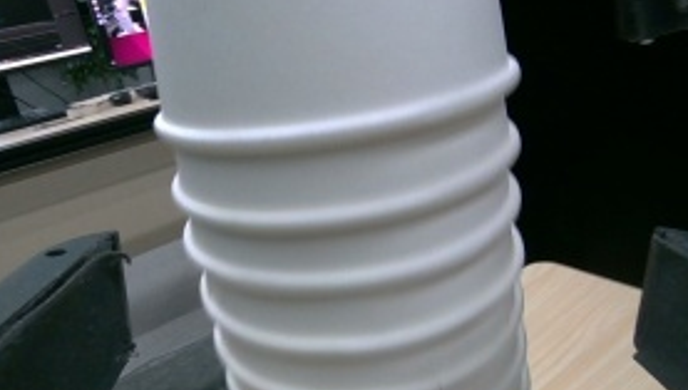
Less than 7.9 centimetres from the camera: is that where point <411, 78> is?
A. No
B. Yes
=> A
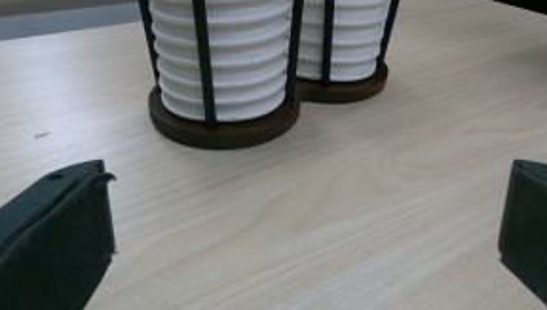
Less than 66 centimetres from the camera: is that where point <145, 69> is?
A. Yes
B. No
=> A
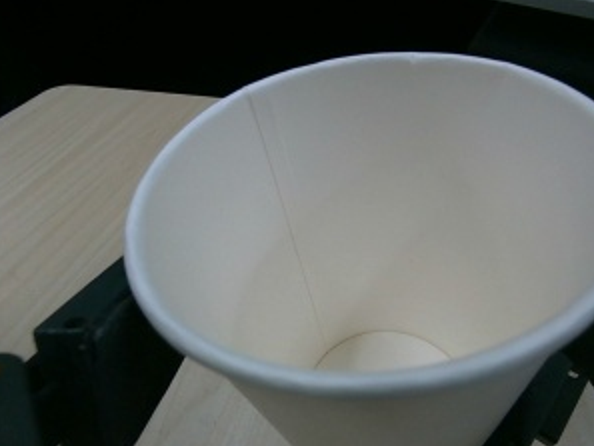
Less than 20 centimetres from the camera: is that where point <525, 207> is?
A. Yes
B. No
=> A
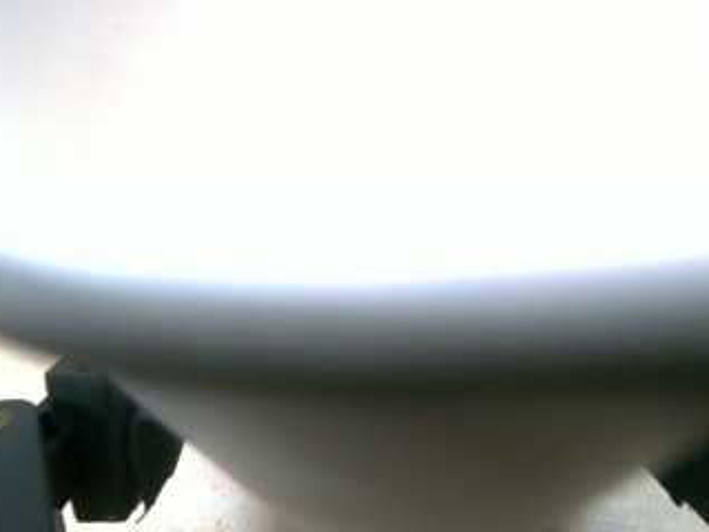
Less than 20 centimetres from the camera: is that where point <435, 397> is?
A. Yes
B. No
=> A
